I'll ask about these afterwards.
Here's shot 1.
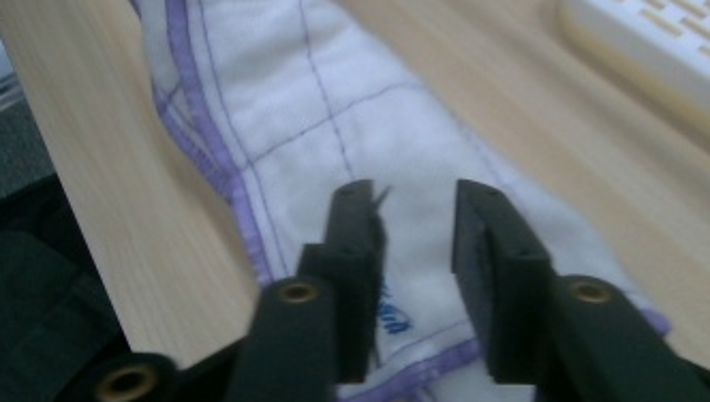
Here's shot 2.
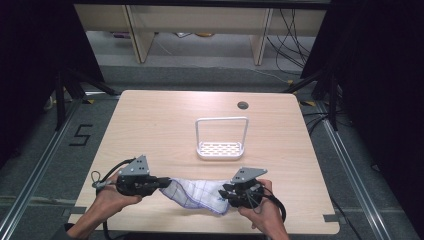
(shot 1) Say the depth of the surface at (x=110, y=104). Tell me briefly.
Somewhere near 9.2 inches.
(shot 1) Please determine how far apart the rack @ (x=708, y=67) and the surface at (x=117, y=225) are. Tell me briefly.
I get 10.0 inches.
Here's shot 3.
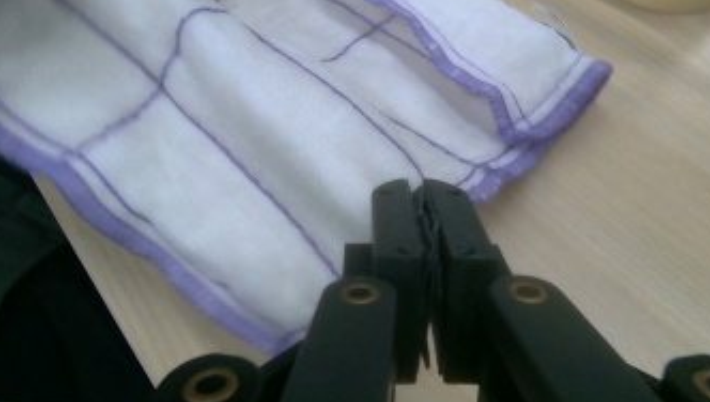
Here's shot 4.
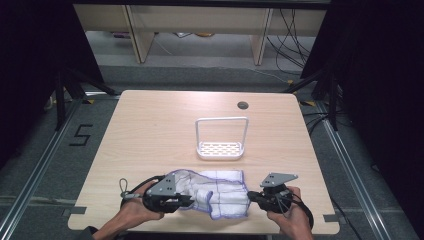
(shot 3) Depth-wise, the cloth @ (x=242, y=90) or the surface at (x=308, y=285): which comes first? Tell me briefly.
The surface at (x=308, y=285) is nearer.
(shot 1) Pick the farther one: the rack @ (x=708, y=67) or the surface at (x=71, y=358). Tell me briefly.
The surface at (x=71, y=358) is the farther one.
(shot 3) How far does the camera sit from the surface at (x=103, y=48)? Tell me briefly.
Its depth is about 7.3 inches.
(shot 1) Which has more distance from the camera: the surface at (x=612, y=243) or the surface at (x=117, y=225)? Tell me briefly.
The surface at (x=117, y=225) is farther.
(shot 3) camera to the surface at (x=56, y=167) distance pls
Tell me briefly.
About 6.5 inches from the camera.
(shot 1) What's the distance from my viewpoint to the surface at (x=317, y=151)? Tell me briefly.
5.5 inches.
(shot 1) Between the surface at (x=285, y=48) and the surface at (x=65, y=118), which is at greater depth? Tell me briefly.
Farther: the surface at (x=65, y=118)
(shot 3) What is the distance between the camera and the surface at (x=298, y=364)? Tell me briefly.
Maybe 2.3 inches.
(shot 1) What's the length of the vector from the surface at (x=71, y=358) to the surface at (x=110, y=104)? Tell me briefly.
Roughly 5.7 inches.
